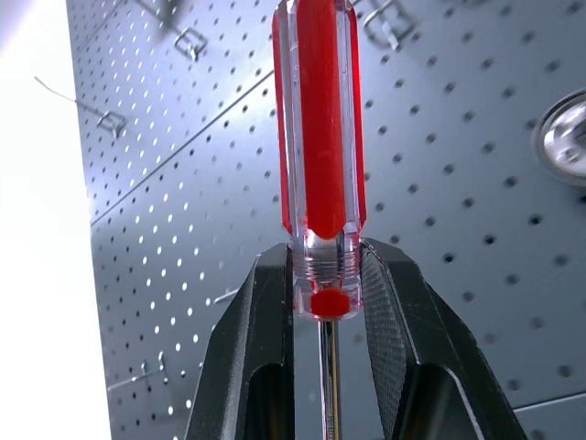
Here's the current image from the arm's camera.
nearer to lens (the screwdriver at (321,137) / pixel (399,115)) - The screwdriver at (321,137)
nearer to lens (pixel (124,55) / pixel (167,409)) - Pixel (167,409)
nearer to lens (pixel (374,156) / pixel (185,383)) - Pixel (374,156)
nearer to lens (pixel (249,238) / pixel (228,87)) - Pixel (249,238)
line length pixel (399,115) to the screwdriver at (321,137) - 7.4 inches
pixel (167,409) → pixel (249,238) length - 7.1 inches
